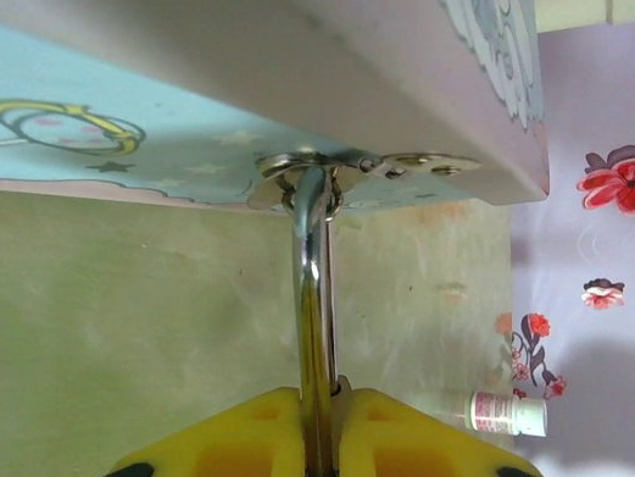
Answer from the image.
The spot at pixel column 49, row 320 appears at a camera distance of 0.090 m.
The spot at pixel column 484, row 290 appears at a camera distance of 0.433 m.
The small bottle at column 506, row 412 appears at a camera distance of 0.353 m.
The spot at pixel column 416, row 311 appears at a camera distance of 0.270 m.
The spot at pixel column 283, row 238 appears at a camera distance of 0.160 m.
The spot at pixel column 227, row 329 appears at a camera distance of 0.134 m.
